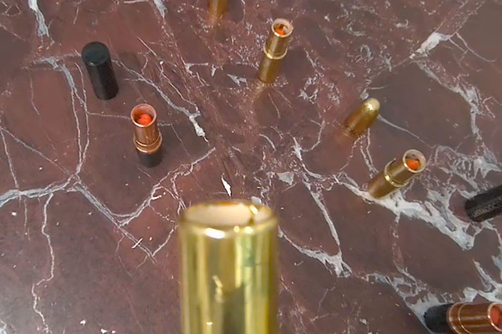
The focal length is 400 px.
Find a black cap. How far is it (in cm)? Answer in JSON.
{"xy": [95, 53], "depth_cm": 29.5}
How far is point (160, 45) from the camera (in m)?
0.359
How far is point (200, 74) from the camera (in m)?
0.353
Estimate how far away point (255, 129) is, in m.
0.341
